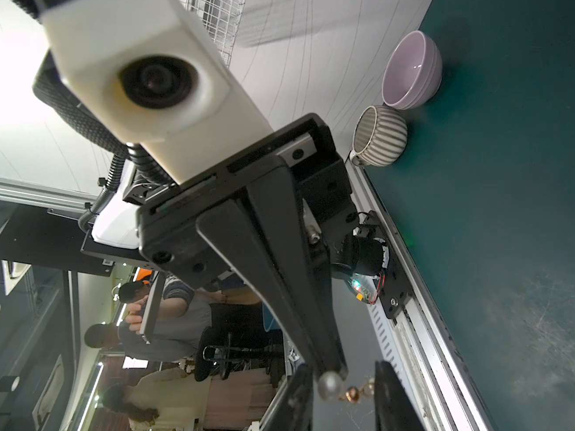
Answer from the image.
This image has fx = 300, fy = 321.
How far off is point <474, 9> from point <356, 256>? Measure in cm. Use a full sentence.
=> A straight line from point <356, 256> to point <474, 9> would be 40.0 cm long.
Could you figure out which of point <356, 256> and point <566, 378> is farther away? Use a full sentence.
=> Comparing point <356, 256> with point <566, 378>, the object at greater depth is point <356, 256>.
For this image, determine the depth of point <474, 9>. Measure in cm. Use a full sentence.
=> Relative to the camera, point <474, 9> sits at a depth of 41.2 cm.
In this picture, how far from the camera is point <551, 279>? Measure in cm. Tell me briefly.
=> By my estimate, point <551, 279> is 24.9 cm from the camera.
Estimate the distance between the camera and point <115, 253>. Measure in cm. Use a full sentence.
=> The estimated depth of point <115, 253> from the camera is 41.2 cm.
What's the camera's distance to point <131, 236>? Measure in cm. Tell me briefly.
=> Measured from the camera, point <131, 236> is 39.9 cm away.
What's the distance to point <165, 70> from the camera position? Measure in cm. Tell me briefly.
=> Looking through the camera, point <165, 70> is about 9.3 cm away.
